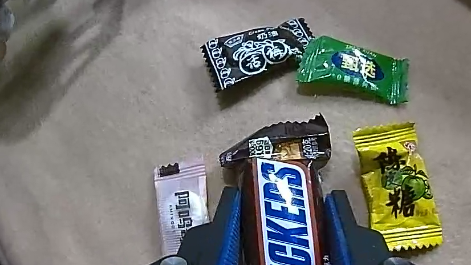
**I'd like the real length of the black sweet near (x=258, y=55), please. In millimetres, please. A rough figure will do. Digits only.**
51

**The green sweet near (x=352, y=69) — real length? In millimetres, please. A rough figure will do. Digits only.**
47

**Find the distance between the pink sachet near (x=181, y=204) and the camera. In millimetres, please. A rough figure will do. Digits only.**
128

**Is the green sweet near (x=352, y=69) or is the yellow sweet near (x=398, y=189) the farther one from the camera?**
green sweet

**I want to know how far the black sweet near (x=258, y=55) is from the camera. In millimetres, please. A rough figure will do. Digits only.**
147

